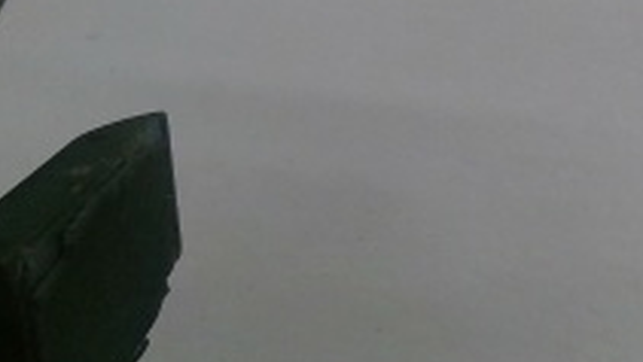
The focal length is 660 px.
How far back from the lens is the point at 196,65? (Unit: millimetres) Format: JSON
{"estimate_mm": 199}
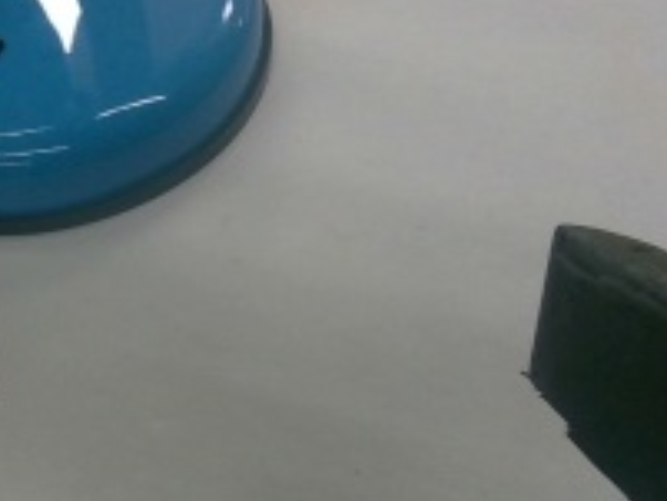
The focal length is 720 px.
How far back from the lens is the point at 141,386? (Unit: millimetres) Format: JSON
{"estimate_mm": 160}
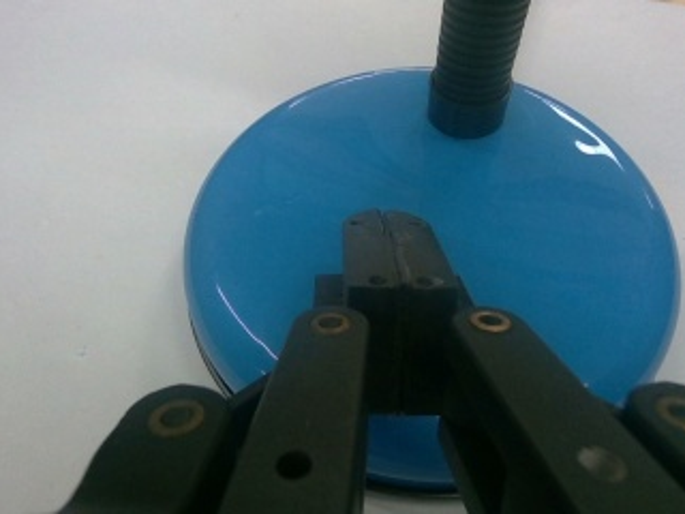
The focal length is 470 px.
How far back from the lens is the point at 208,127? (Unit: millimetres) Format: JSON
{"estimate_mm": 196}
